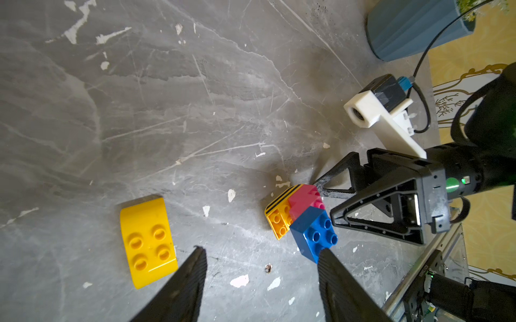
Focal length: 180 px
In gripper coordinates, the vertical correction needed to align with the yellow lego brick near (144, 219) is 0.021 meters down.
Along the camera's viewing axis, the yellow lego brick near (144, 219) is 0.146 meters out.
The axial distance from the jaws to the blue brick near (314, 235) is 0.054 meters.
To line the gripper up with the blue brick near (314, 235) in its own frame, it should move 0.050 meters to the right and 0.047 meters down.
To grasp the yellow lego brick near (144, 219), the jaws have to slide left.
